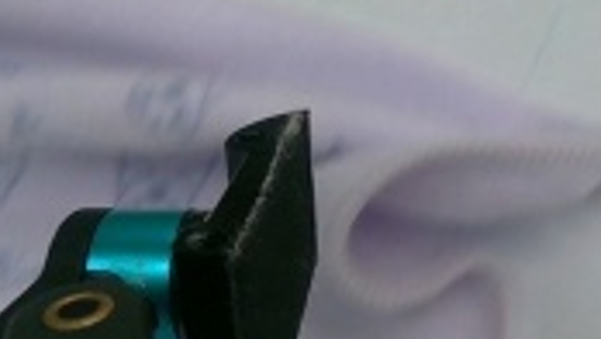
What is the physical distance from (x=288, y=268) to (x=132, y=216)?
19 millimetres

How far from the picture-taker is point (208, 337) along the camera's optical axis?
2.91 inches

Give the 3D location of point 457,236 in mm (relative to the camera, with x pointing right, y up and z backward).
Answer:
(41, -17, -191)

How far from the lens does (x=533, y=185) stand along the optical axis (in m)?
0.188

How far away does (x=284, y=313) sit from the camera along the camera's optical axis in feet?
0.283

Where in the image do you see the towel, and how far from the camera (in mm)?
(443, 230), 191 mm

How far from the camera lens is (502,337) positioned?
0.176 meters

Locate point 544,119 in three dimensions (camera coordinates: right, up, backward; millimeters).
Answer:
(69, 14, -205)

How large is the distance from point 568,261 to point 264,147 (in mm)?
118

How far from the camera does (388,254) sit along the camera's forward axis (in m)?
0.189

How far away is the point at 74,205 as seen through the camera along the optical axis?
0.713 ft

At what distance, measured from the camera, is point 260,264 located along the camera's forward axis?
0.080 meters

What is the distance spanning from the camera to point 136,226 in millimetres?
86
